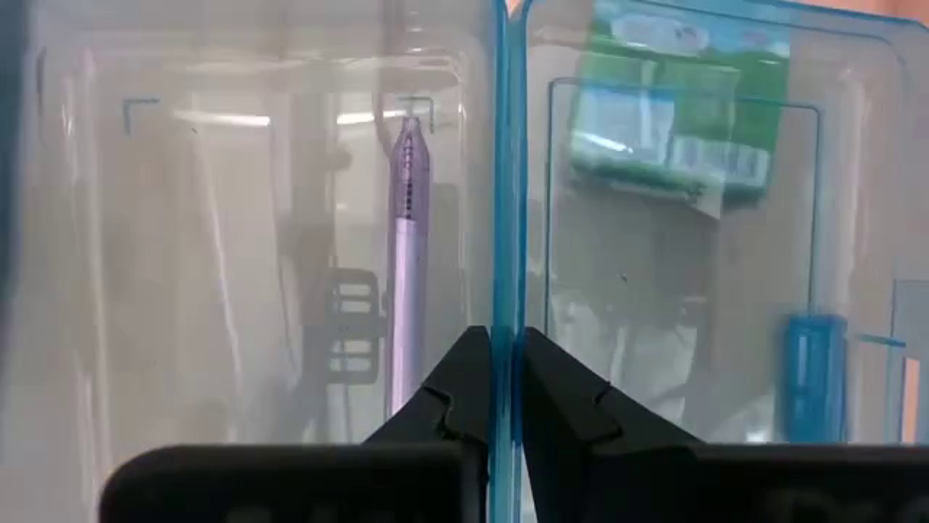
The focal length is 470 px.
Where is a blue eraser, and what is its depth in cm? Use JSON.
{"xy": [813, 369], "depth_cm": 18.6}
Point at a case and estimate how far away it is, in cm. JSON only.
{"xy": [681, 102], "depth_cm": 19.6}
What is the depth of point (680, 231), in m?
0.196
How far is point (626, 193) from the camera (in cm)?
19.8
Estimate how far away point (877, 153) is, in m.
0.188
